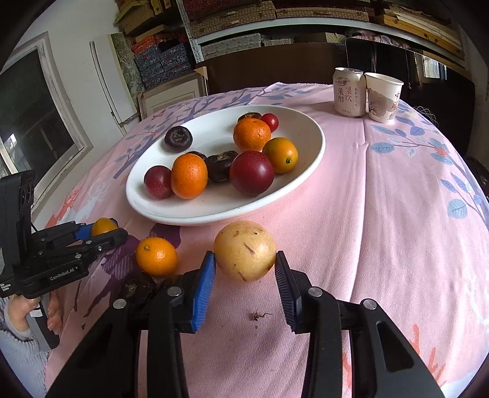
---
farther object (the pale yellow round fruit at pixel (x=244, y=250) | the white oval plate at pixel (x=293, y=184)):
the white oval plate
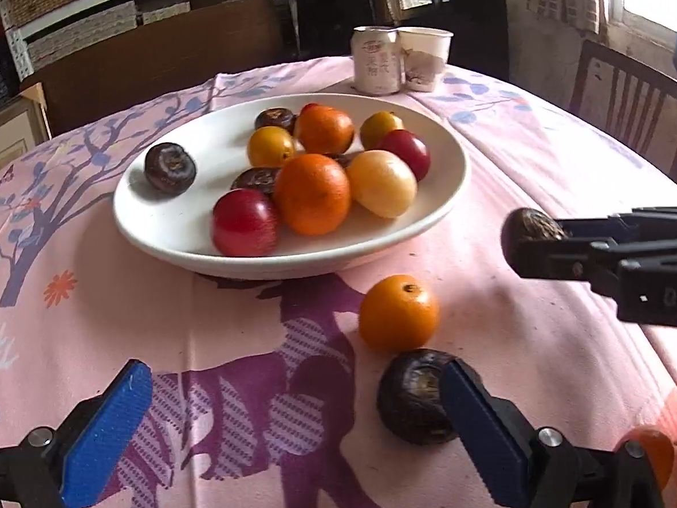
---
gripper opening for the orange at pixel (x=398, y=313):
35 mm
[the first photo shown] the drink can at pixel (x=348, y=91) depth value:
243 mm
